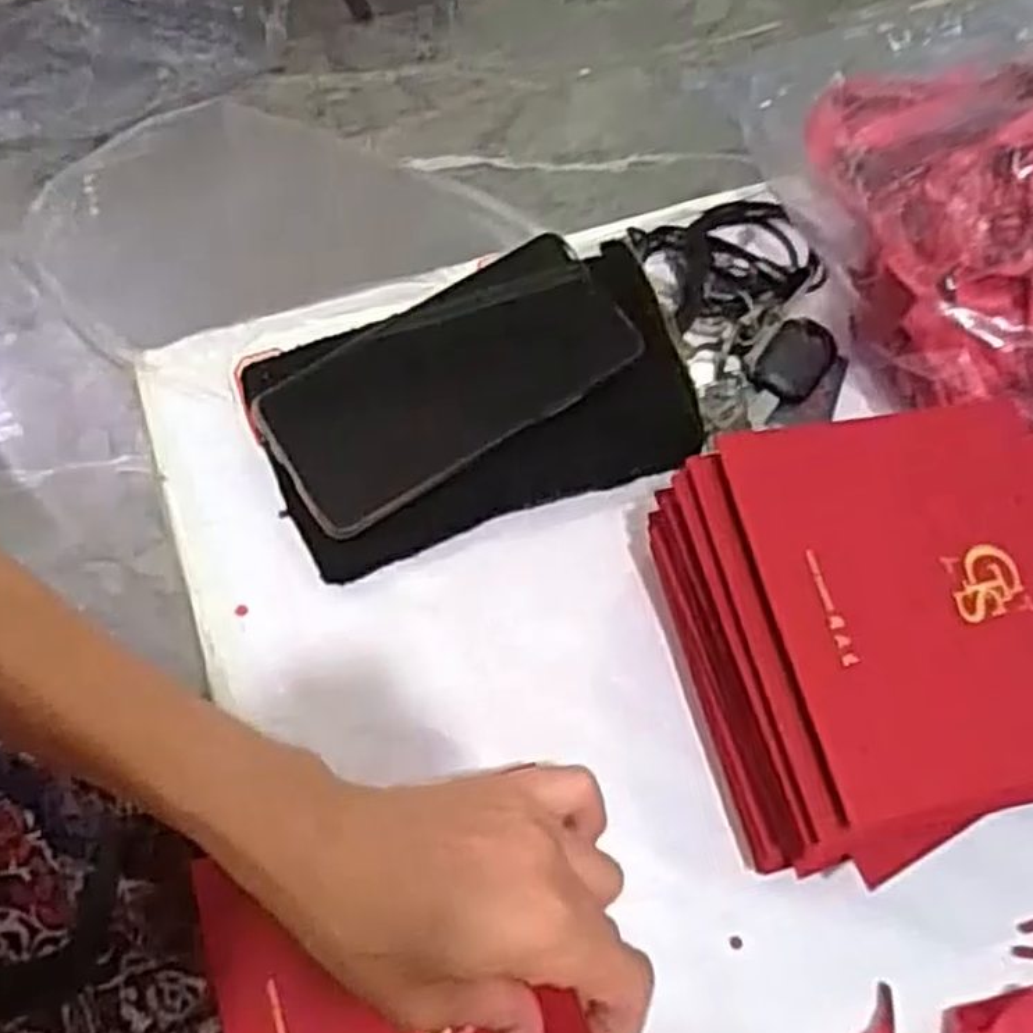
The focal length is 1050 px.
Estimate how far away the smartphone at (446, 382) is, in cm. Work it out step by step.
Opposite edges: (281, 474), (595, 281)
Physical size across the line of sight ≈ 16.6 cm
Size in pixels = √((595 - 281)² + (474 - 281)²) = 369 px
Depth = focal length × physical size / size in pixels = 1050 × 16.6 / 369 = 47.2 cm
